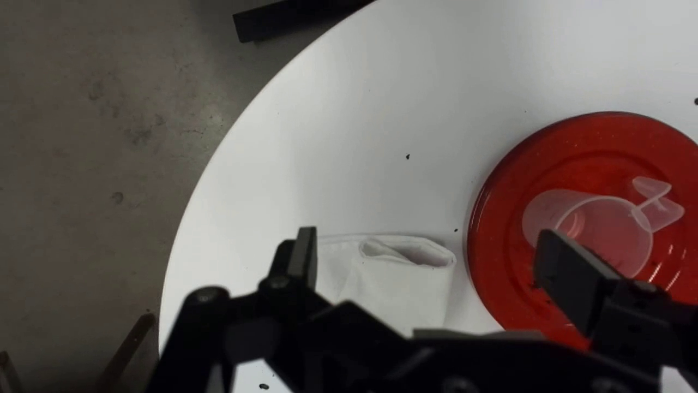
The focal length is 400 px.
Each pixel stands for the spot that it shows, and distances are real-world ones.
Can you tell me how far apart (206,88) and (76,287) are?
77.6 cm

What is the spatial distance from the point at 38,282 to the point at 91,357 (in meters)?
0.300

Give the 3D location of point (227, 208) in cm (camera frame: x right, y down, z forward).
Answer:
(-13.5, 1.1, 43.9)

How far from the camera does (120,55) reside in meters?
1.149

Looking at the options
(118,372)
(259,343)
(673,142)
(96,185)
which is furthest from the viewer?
(96,185)

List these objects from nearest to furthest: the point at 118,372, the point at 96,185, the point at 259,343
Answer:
1. the point at 259,343
2. the point at 118,372
3. the point at 96,185

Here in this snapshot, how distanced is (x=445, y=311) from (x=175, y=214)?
104.1 cm

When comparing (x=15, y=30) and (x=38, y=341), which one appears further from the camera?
(x=38, y=341)

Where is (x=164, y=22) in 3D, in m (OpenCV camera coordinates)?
(-0.524, -0.495, 1.132)

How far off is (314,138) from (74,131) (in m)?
1.101

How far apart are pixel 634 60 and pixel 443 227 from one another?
255mm

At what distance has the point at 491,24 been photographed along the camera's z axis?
403mm

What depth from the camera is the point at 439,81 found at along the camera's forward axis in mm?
413

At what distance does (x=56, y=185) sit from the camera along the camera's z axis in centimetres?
122.2

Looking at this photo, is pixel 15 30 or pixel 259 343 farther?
pixel 15 30

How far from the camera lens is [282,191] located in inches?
17.11

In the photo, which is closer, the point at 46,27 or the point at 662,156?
the point at 662,156

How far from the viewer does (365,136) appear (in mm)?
424

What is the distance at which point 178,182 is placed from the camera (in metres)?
1.216

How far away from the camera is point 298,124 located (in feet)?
1.385

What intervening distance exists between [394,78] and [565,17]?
0.587 ft

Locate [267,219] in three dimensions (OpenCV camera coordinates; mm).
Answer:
(-91, 23, 440)

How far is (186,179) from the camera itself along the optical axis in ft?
3.984
